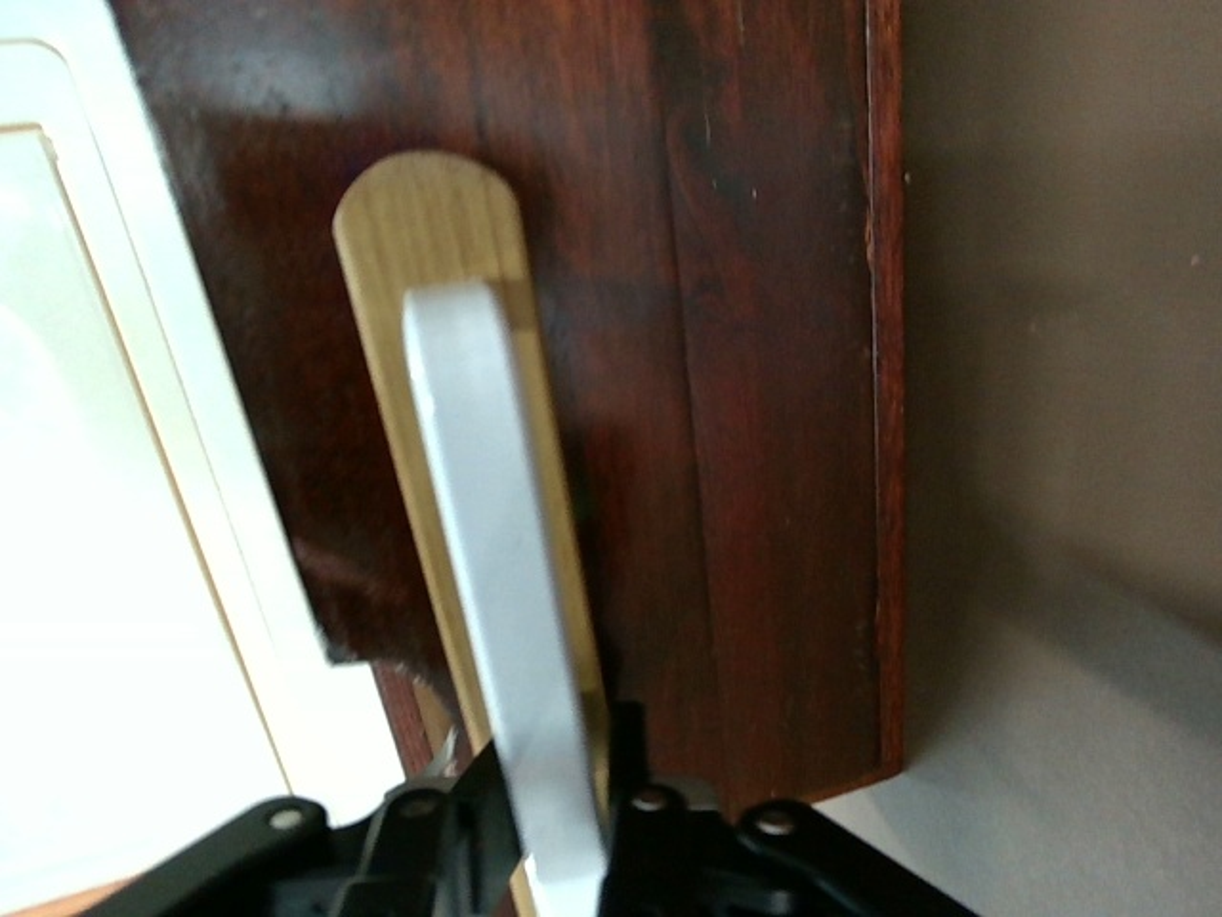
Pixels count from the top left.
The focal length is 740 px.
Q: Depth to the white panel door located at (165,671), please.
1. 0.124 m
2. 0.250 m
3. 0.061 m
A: 2.
